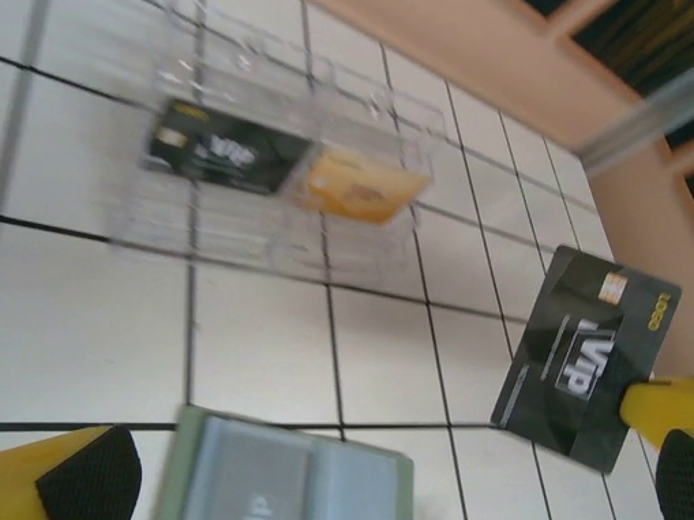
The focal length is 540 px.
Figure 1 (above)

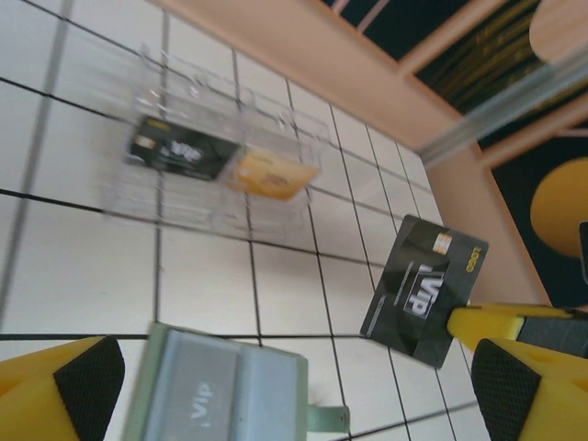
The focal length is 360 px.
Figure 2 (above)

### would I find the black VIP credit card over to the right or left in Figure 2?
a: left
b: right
a

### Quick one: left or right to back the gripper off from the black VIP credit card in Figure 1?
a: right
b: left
a

